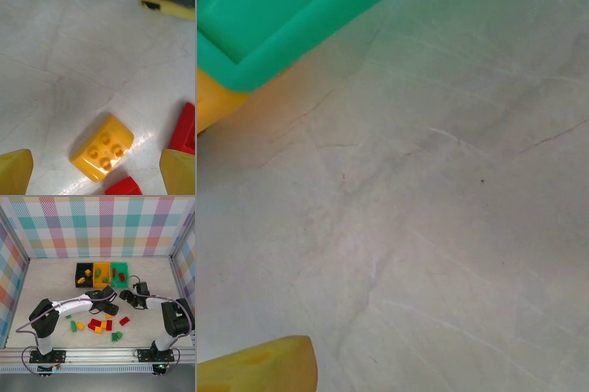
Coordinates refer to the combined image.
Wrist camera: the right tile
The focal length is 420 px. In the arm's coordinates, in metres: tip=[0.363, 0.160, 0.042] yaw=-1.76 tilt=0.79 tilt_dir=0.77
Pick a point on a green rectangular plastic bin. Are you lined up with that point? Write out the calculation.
Green rectangular plastic bin: pixel (275, 5)
Spot straight below the gripper: (523, 323)
Gap right in the picture ≈ -0.051 m
Gap up in the picture ≈ 0.087 m
Picture right, in the arm's axes = (cos(yaw), sin(yaw)) = (cos(-1.76), sin(-1.76)) = (-0.188, -0.982)
Picture up, in the arm's axes = (-sin(yaw), cos(yaw)) = (0.982, -0.188)
Move = gap right × picture right + gap up × picture up = -0.051 × (-0.188, -0.982) + 0.087 × (0.982, -0.188) = (0.095, 0.034) m
Target = tip + move = (0.363, 0.160) + (0.095, 0.034) = (0.458, 0.194) m
Distance to move = √(0.095² + 0.034²) = 0.101 m
Lined up (within 0.02 m)? 0.101 ≥ 0.02, so no
